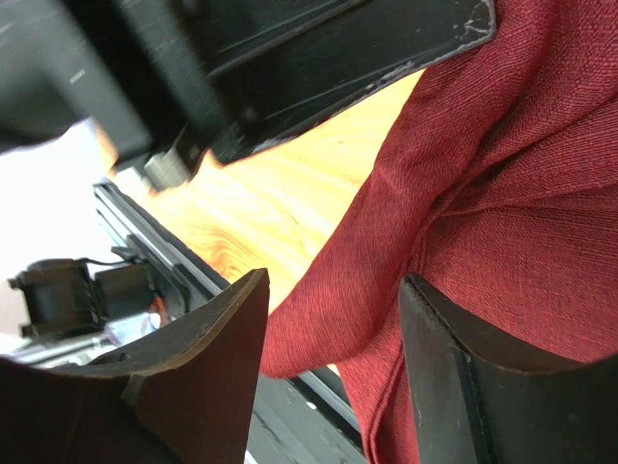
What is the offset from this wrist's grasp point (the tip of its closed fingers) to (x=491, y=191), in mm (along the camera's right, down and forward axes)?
(61, -32, 3)

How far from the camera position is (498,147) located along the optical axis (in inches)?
5.43

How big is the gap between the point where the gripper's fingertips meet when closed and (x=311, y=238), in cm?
10.8

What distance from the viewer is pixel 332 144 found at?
0.734 feet

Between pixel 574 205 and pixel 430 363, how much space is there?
0.081m

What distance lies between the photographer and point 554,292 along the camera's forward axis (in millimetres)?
142

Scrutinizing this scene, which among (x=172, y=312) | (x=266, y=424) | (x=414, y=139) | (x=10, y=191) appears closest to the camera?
(x=414, y=139)

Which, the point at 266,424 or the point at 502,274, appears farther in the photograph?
the point at 266,424

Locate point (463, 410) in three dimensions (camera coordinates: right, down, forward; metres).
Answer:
(0.027, 0.031, 0.070)

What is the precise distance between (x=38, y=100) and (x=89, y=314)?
1.330 feet

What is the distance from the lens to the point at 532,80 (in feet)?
0.409

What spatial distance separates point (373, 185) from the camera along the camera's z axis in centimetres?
15.5

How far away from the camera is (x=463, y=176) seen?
0.146 m

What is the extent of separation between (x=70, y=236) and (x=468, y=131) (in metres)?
0.797

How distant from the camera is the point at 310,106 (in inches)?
4.59

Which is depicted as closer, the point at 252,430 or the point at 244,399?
the point at 244,399

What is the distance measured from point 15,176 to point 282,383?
603mm

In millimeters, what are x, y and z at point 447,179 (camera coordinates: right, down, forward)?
(48, -18, 142)

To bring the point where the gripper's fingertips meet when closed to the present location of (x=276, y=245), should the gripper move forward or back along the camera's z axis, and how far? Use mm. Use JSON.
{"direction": "forward", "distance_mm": 142}

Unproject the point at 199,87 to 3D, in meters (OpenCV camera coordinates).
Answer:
(-0.026, -0.034, 0.100)

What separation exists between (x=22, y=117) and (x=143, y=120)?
0.038m

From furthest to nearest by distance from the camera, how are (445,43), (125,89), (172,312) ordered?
(172,312), (445,43), (125,89)

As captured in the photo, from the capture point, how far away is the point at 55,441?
0.045m

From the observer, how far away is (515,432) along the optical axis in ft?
0.180

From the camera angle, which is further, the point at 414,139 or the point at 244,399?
the point at 414,139

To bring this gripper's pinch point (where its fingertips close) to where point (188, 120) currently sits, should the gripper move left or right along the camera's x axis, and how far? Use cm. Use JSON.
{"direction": "left", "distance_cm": 3.8}
